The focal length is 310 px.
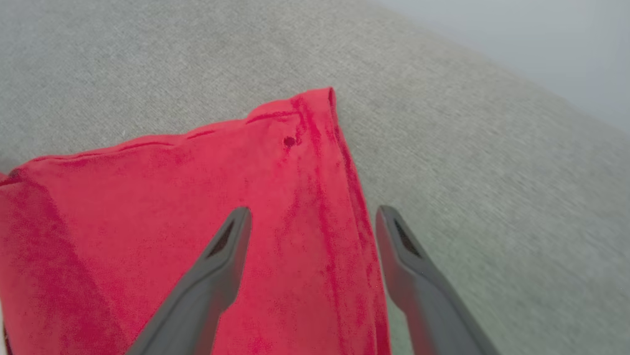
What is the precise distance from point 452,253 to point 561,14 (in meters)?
0.285

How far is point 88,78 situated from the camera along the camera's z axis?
219mm

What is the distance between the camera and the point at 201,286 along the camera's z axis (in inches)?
2.97

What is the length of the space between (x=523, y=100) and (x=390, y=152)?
0.101m

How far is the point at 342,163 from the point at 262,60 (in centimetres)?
10.1

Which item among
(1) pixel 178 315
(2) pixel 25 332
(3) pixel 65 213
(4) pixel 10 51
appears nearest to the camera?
(1) pixel 178 315

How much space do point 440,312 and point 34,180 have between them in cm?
23.1

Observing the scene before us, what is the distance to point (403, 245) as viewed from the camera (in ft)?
0.292

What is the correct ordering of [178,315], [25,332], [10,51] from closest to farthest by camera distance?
[178,315], [25,332], [10,51]

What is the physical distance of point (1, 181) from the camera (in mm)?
173

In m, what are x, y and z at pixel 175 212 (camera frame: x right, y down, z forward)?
(-0.079, 0.019, 0.173)

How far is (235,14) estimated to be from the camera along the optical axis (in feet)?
0.769

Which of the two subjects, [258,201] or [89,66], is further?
[89,66]

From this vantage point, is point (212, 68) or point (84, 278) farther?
point (212, 68)

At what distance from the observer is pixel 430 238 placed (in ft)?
0.562

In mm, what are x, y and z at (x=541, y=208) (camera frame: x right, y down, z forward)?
(129, 17, 178)

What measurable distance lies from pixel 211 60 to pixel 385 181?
0.151 metres

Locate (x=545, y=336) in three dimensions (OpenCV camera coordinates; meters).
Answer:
(0.113, 0.078, 0.156)

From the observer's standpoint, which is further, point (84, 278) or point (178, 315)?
point (84, 278)

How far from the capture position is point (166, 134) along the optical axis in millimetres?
199

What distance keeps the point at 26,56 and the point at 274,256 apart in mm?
267

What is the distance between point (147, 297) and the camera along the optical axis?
0.159m

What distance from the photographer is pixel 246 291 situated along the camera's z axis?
163 mm
